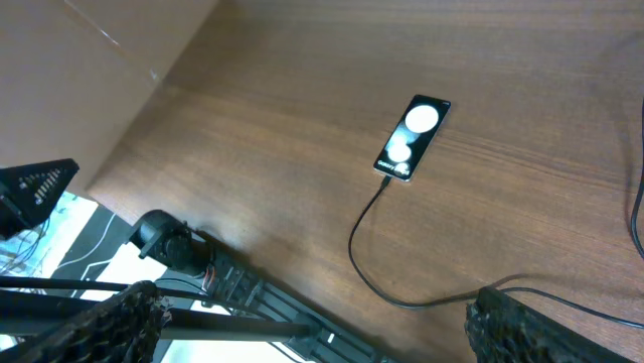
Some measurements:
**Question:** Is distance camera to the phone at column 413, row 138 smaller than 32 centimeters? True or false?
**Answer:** false

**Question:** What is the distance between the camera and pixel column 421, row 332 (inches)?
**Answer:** 17 inches

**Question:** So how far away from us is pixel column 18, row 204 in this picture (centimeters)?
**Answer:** 33 centimeters

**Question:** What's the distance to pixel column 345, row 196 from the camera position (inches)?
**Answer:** 23 inches

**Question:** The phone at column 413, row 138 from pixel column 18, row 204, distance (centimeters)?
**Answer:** 54 centimeters

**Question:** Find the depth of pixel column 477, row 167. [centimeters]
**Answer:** 51 centimeters

